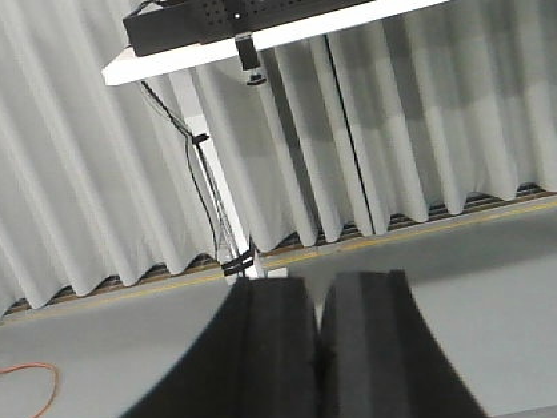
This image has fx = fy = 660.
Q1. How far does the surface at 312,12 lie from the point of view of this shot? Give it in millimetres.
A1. 1096 mm

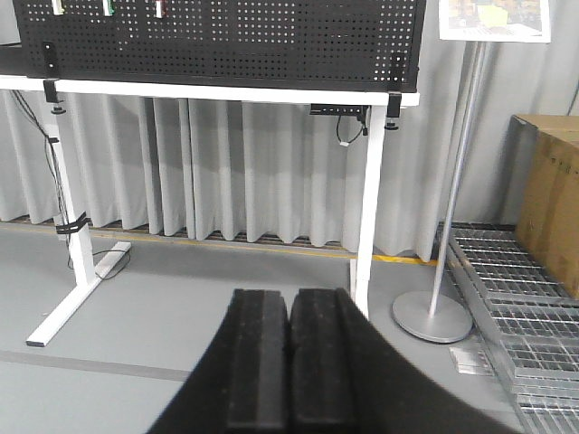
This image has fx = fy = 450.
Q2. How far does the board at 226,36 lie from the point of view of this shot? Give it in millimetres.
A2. 1086 mm

